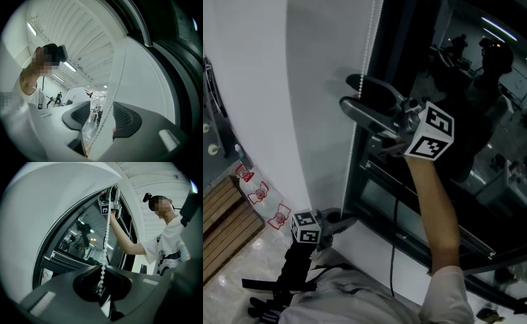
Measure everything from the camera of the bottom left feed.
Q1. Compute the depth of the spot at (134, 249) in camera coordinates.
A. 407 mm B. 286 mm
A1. B. 286 mm

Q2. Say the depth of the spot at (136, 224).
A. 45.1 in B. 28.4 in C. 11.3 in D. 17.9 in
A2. A. 45.1 in

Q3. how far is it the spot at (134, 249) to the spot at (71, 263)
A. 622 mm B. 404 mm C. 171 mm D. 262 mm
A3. B. 404 mm

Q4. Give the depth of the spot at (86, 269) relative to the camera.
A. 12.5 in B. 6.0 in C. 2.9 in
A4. C. 2.9 in

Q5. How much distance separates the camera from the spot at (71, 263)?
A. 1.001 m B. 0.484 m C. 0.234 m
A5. C. 0.234 m

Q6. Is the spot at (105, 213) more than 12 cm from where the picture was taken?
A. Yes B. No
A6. A. Yes

